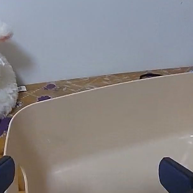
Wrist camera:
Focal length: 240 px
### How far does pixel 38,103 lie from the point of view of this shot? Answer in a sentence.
From where the picture was taken, pixel 38,103 is about 28 cm away.

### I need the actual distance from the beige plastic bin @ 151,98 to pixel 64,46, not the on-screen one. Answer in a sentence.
Between the beige plastic bin @ 151,98 and pixel 64,46, the distance is 29 cm.

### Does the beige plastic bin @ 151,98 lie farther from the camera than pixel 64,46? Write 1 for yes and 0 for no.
0

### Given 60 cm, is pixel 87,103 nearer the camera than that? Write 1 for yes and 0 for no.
1

